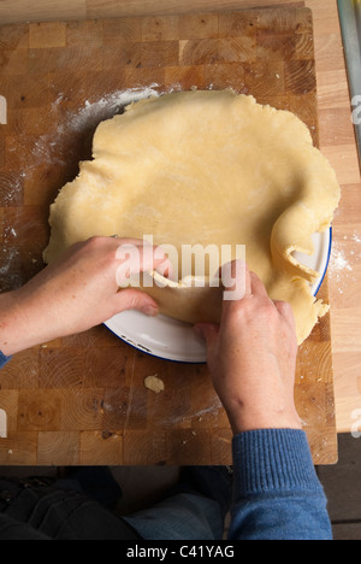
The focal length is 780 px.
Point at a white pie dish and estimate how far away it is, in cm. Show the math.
Position in the image: (182, 333)
Edges: (131, 345), (329, 258)
Apparent span = √((329 − 131)² + (345 − 258)²) = 216 px
Real span ≈ 22.5 cm
Distance from the camera = focal length × real span ÷ apparent span = 780 × 22.5 ÷ 216 = 81.2 cm
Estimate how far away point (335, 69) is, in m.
0.89
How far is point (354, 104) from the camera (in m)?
0.88
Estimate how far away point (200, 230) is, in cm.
78.6
